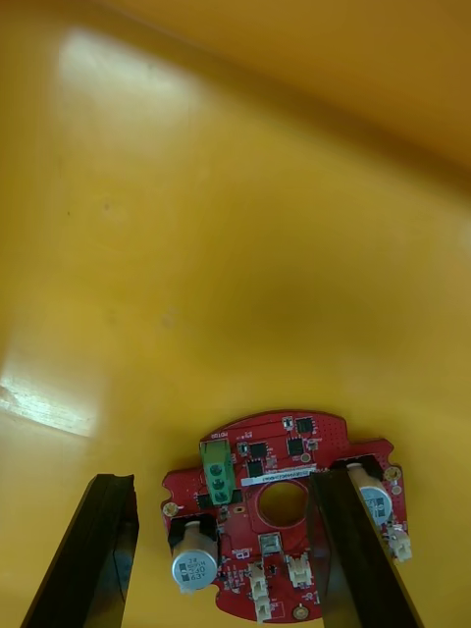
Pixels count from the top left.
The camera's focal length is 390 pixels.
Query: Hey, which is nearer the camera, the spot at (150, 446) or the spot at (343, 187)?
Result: The spot at (343, 187)
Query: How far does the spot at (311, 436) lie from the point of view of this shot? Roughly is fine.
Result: 14 centimetres
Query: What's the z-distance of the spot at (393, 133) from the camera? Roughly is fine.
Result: 11 centimetres
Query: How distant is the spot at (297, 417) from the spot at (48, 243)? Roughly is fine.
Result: 10 centimetres
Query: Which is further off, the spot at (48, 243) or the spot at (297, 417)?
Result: The spot at (297, 417)
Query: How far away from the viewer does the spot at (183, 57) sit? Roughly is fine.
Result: 10 centimetres
